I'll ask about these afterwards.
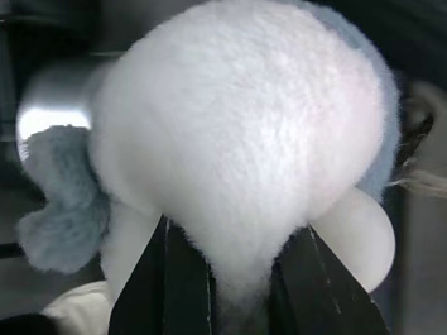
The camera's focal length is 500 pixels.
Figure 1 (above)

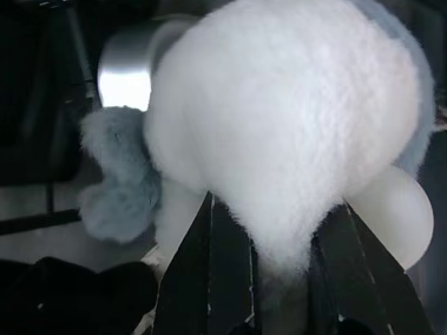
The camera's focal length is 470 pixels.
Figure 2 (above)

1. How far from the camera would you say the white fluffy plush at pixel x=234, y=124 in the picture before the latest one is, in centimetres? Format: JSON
{"result_cm": 7.4}
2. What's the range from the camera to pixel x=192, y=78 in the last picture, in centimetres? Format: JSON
{"result_cm": 8.4}
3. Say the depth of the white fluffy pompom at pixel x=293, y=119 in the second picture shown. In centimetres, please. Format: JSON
{"result_cm": 7.2}
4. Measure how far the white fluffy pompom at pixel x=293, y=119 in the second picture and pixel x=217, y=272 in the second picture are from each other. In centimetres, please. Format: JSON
{"result_cm": 2.6}
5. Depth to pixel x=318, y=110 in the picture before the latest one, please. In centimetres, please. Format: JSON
{"result_cm": 7.8}
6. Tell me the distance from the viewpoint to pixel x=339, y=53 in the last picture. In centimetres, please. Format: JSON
{"result_cm": 7.6}
